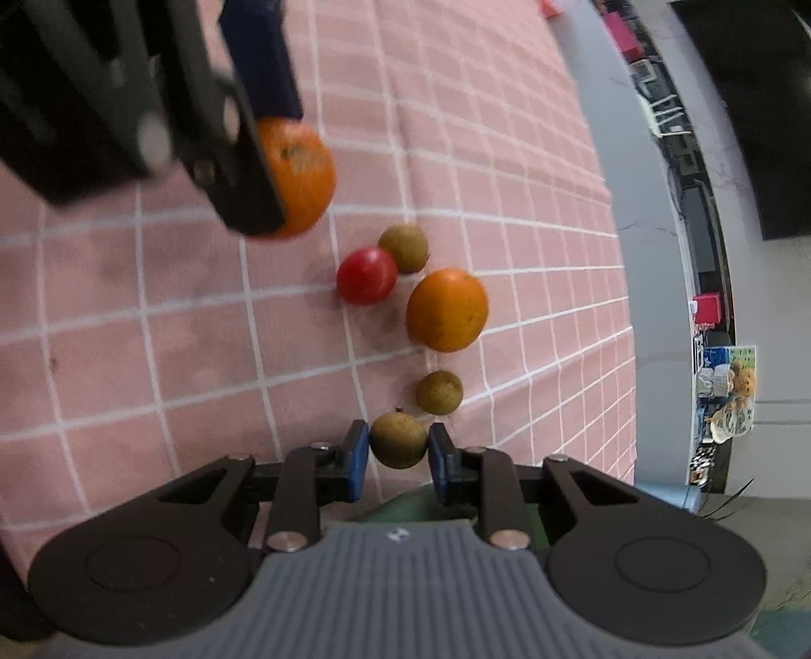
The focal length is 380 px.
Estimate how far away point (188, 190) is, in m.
0.14
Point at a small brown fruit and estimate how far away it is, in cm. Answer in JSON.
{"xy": [398, 439], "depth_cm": 13.6}
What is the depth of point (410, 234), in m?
0.18
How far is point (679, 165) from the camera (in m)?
1.20
